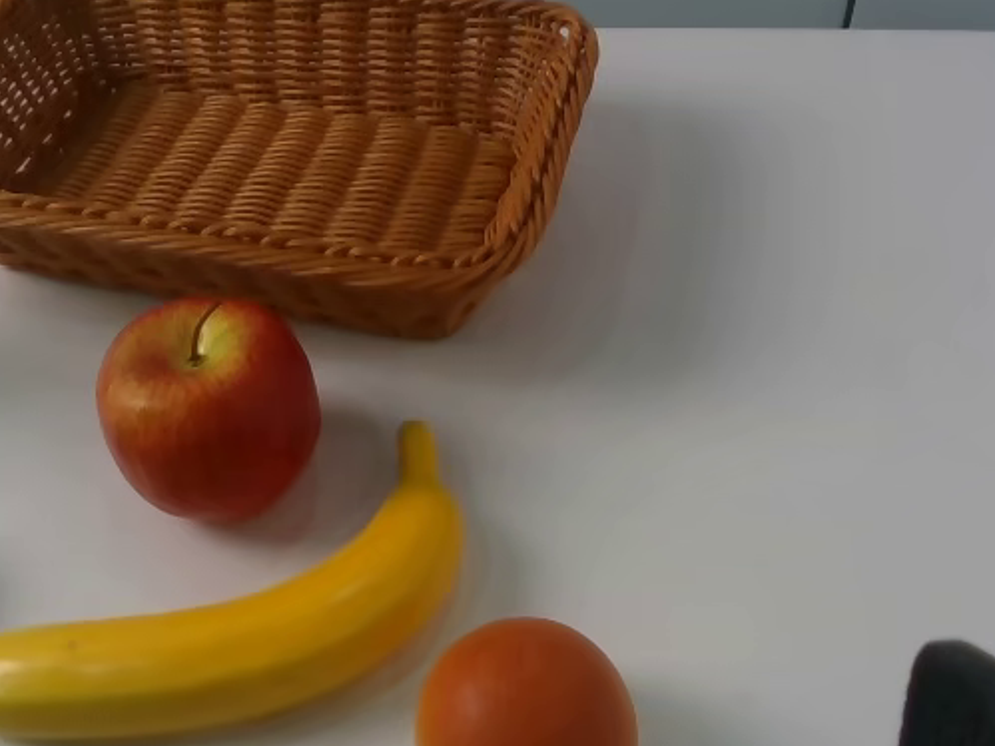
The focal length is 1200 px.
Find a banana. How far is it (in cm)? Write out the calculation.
Pixel: (230, 663)
Endpoints: (11, 737), (460, 511)
Size in the image = √((460 - 11)² + (737 - 511)²) = 503 px
True size ≈ 16.3 cm
Distance = focal length × true size / size in the image = 1200 × 16.3 / 503 = 38.9 cm
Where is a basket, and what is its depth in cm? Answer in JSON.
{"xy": [328, 150], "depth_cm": 57.3}
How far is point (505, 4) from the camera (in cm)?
54.7
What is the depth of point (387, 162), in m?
0.565
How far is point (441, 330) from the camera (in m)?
0.488
